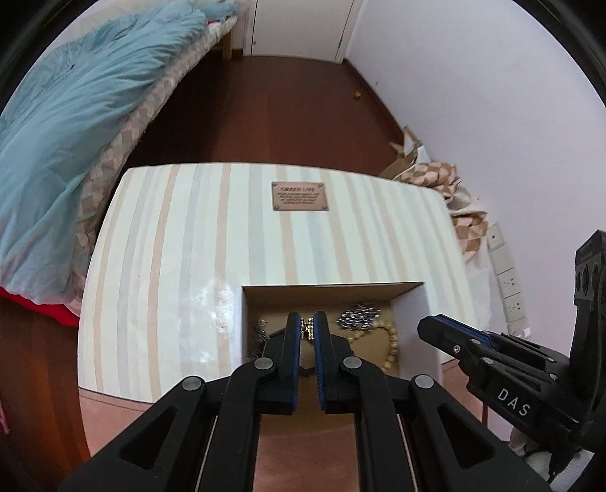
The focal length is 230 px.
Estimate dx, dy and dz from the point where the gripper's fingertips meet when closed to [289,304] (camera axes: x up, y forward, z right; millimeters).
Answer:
(-14, 102, -15)

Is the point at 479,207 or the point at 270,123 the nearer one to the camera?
the point at 479,207

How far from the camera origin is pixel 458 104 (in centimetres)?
66.4

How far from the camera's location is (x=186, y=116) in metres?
0.980

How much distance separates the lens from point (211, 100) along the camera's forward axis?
1067mm

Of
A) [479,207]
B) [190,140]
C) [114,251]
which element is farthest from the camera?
[190,140]

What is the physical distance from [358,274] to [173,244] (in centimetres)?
22.8

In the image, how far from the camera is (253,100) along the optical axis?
1.118 metres

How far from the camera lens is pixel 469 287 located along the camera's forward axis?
0.305 metres

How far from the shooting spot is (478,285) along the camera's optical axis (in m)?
0.633

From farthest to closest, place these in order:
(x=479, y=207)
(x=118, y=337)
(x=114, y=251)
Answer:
(x=479, y=207) > (x=114, y=251) > (x=118, y=337)

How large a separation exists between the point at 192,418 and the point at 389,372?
0.239 meters

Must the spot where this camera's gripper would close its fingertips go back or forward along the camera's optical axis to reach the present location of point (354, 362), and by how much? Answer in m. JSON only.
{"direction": "back", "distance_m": 0.054}

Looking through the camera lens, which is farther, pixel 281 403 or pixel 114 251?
pixel 114 251

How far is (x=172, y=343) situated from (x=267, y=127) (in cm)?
109.6

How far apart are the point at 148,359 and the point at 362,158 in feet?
3.718

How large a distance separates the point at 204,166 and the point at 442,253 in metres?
0.386

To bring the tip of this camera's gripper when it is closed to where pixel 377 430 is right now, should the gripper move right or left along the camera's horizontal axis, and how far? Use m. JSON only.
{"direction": "right", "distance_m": 0.019}

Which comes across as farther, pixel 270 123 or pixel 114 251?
pixel 270 123

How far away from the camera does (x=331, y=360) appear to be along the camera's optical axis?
82 mm

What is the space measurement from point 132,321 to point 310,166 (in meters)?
0.912

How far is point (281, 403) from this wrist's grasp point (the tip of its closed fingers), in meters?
0.070

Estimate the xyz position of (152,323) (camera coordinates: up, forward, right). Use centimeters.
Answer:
(-7.3, 20.8, -16.7)

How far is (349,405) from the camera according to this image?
2.52 inches

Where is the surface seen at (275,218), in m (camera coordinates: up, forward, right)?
(0.048, 0.288, -0.036)

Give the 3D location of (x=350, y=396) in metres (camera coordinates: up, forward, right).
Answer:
(-0.046, 0.065, 0.015)

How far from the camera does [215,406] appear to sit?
6.1cm
